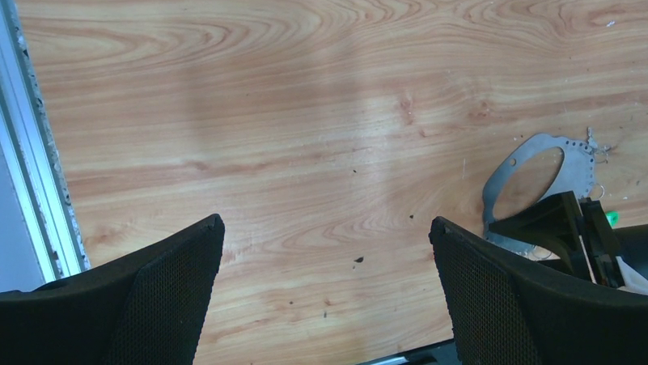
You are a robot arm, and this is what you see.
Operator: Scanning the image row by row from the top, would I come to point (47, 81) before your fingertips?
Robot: Yes
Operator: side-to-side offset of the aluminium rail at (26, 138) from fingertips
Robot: Left by 27 cm
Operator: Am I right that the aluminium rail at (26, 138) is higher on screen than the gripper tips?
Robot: Yes
